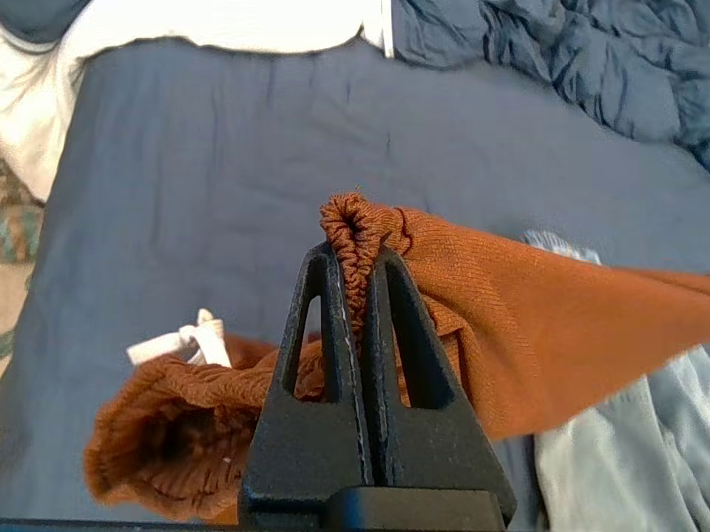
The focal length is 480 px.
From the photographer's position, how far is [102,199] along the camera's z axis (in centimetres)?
54.8

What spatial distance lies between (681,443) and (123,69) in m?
0.929

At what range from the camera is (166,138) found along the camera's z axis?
61.0cm

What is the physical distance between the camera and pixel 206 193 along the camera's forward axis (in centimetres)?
60.4

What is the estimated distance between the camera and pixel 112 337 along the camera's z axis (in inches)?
19.32

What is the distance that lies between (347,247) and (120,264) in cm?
46.3

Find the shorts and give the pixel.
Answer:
(574,325)

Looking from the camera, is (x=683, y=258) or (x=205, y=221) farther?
(x=683, y=258)

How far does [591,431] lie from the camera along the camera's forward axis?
2.147 feet

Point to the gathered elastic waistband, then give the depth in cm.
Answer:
(353,236), 14.9 cm

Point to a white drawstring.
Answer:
(189, 344)

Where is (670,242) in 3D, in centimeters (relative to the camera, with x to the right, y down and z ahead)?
(59.7, -4.4, 97.5)

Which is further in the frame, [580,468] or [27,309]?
[580,468]

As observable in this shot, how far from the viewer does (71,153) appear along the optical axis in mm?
576

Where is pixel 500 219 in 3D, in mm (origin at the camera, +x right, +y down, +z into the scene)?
(230, -74, 800)

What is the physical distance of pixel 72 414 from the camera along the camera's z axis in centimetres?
44.8

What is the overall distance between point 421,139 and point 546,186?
0.835 ft

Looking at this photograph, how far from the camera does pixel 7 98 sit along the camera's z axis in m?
0.738

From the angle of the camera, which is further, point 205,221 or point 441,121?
point 441,121

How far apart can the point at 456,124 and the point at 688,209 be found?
22.22 inches
